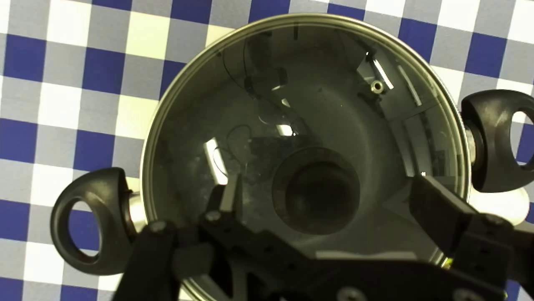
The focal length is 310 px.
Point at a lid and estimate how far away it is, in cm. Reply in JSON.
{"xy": [306, 107], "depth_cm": 31.4}
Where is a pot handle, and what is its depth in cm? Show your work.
Position in the image: (490, 105)
Edge pixels: (497, 90), (497, 192)
Apparent span = 192 - 90 = 102 px
True span ≈ 8.1 cm
Distance = focal length · true span / apparent span = 310 · 8.1 / 102 = 24.6 cm
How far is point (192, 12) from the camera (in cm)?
32.0
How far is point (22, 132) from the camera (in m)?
0.33
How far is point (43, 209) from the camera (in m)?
0.34
